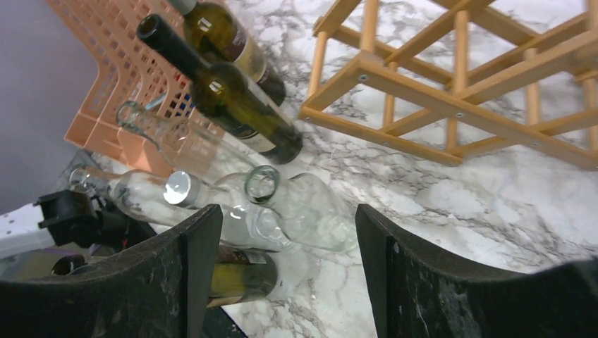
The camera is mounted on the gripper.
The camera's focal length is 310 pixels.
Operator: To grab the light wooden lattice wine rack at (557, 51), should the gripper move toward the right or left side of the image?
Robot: Right
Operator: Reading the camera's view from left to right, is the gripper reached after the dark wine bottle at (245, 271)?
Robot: Yes
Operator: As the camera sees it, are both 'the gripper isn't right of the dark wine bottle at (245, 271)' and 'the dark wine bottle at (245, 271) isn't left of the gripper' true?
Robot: No
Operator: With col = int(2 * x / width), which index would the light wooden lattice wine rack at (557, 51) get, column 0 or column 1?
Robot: Column 1
